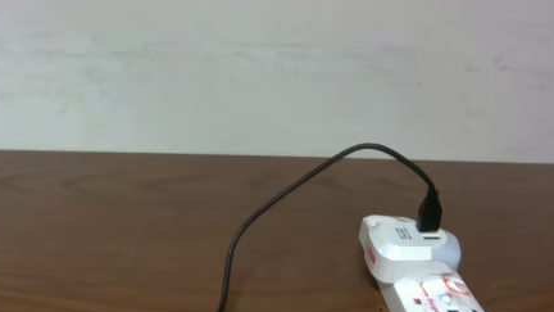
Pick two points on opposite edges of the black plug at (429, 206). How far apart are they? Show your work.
Physical span ≈ 3.4 cm
Edge pixels: (429, 190), (429, 231)
Apparent span = 231 − 190 = 41 px
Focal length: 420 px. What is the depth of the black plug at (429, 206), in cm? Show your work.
Depth = focal length × physical span ÷ apparent span = 420 × 3.4 ÷ 41 = 34.8 cm
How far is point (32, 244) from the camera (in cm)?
42.2
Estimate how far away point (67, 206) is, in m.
0.489
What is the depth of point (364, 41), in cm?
53.0
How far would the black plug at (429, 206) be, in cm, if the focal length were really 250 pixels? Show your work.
Depth = focal length × physical span ÷ apparent span = 250 × 3.4 ÷ 41 = 20.7 cm
